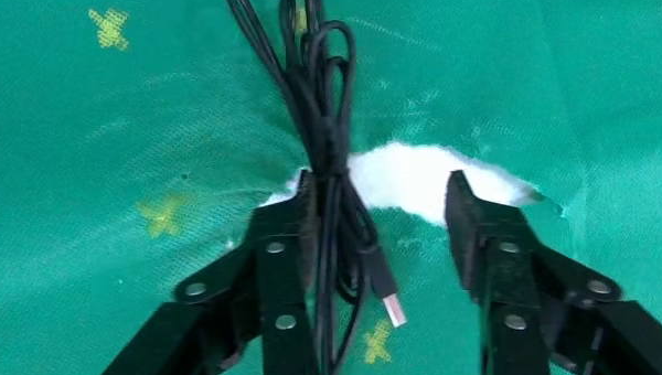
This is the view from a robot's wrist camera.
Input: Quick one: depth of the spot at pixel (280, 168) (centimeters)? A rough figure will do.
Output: 18 cm
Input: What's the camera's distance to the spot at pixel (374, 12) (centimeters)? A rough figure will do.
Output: 18 cm
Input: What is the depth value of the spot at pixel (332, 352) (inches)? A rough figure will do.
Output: 7 in
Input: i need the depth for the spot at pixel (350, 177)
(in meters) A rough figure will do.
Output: 0.18 m
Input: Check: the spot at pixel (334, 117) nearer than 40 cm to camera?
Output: Yes
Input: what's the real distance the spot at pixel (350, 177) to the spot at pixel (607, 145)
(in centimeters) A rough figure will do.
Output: 11 cm
